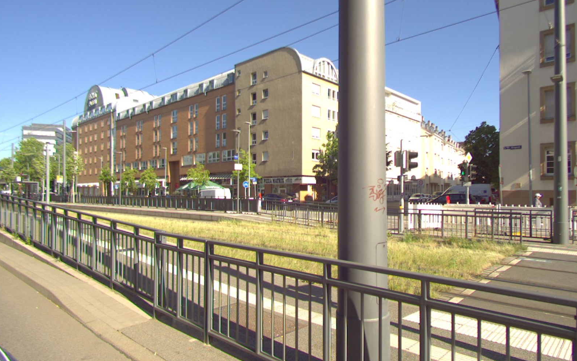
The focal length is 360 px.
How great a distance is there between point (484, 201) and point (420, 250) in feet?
97.0

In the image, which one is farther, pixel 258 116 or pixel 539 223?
pixel 258 116

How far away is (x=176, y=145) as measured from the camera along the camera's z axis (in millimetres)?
65468

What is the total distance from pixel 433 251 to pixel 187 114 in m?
59.4

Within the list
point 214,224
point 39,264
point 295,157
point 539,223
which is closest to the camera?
point 39,264

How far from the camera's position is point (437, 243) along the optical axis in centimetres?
1071

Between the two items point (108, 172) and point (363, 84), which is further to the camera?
point (108, 172)

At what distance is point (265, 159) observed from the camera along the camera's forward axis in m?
48.6

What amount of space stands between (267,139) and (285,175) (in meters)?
5.87

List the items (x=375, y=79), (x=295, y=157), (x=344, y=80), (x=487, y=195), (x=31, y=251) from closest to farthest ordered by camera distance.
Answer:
1. (x=375, y=79)
2. (x=344, y=80)
3. (x=31, y=251)
4. (x=487, y=195)
5. (x=295, y=157)

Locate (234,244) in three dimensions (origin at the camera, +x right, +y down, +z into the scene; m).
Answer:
(-1.54, 1.79, 10.42)

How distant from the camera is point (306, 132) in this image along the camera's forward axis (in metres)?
44.7

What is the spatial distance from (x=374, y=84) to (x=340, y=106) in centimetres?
31

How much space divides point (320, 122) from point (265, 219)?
101 feet

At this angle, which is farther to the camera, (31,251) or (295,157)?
(295,157)

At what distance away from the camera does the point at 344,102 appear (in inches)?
101

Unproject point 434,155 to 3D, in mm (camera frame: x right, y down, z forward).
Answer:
(29691, -5037, 73503)

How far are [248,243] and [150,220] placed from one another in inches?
440

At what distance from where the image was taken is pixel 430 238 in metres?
10.8

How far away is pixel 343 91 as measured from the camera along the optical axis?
253 centimetres

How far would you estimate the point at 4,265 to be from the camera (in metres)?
7.02

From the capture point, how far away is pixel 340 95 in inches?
101

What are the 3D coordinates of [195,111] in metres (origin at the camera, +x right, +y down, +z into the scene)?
(-15.68, -11.23, 62.11)
